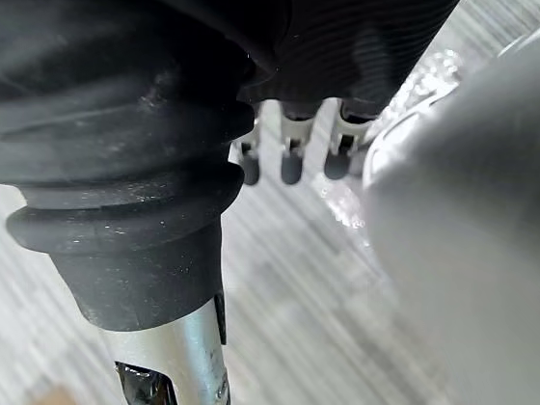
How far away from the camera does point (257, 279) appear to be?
24.78 inches

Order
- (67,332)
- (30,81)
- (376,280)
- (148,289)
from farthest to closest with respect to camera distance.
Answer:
(67,332) > (376,280) > (148,289) > (30,81)

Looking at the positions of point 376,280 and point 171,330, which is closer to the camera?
point 171,330

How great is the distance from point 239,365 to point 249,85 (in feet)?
2.342

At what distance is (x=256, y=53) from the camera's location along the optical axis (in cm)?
6.5

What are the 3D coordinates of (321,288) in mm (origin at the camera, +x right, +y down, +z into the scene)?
(104, 178, 599)

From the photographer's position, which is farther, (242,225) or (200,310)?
(242,225)

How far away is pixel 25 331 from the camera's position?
2.793 ft

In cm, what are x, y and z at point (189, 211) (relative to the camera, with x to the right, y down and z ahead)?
(-1.7, 0.2, 6.0)

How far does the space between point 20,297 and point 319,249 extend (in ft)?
3.013

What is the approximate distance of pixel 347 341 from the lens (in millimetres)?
596

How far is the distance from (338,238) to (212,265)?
531 mm

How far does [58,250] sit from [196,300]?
0.033m

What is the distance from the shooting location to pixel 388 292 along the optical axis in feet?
1.873

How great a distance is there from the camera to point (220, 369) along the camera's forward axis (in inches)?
3.48

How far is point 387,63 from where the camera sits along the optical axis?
0.107 m

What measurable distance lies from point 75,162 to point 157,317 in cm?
3.9

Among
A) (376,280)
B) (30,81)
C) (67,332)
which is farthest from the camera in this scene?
(67,332)

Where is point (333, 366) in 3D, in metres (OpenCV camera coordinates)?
(0.131, 0.345, 0.607)

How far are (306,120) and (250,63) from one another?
9.5 centimetres

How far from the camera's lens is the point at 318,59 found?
9.1 centimetres

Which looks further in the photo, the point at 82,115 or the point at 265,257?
the point at 265,257

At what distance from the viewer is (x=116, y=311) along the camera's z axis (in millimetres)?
62
